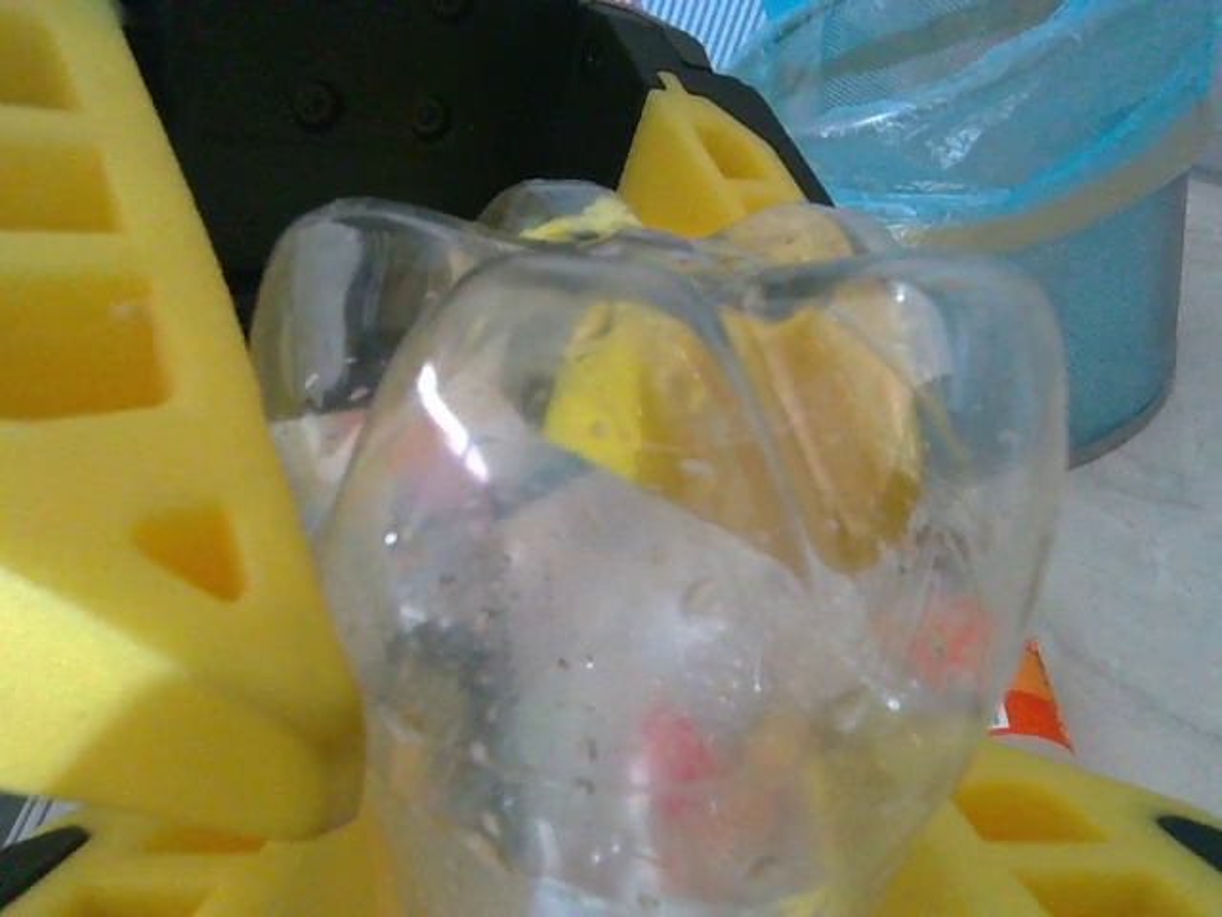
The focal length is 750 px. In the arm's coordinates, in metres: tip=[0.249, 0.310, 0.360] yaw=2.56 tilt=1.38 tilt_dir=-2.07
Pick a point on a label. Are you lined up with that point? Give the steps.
Label: at (1028, 711)
Going straight down, the gripper lands at: (614, 744)
Offset right in the picture ~ 0.084 m
Offset up in the picture ~ 0.150 m
Picture right, in the arm's axes = (cos(yaw), sin(yaw)) = (cos(2.56), sin(2.56)) = (-0.836, 0.549)
Picture up, in the arm's axes = (-sin(yaw), cos(yaw)) = (-0.549, -0.836)
Move = offset right * picture right + offset up * picture up = 0.084 * (-0.836, 0.549) + 0.150 * (-0.549, -0.836) = (-0.153, -0.079) m
New position = tip + move = (0.249, 0.310) + (-0.153, -0.079) = (0.096, 0.231) m
Length of the move = sqrt((-0.153)**2 + (-0.079)**2) = 0.172 m
Lined up (within 0.02 m)? 0.172 >= 0.02, so no
